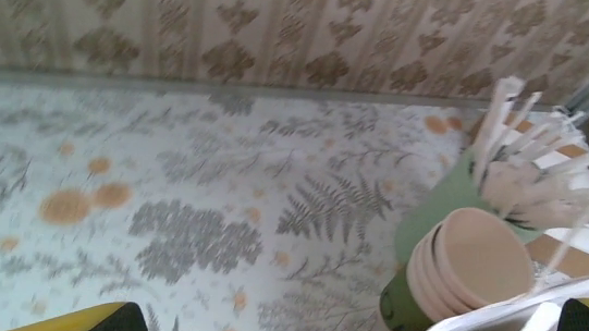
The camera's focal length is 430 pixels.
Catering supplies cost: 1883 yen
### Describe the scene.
A pale surface with a grey and orange plant print sits against a wall with brown and beige patterned stripes. On the right are a stack of pale cups and a green container full of thin white items. Yellow and black parts, likely the gripper's, show at the bottom corners.

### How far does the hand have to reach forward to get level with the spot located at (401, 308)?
9.0 in or so.

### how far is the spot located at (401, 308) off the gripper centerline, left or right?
For the spot located at (401, 308): 2.0 in to the right.

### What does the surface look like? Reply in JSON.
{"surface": "table or covering with a printed plant pattern", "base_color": "white", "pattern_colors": ["grey", "orange"]}

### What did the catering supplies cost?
1883 yen

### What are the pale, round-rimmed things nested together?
A stack of cups

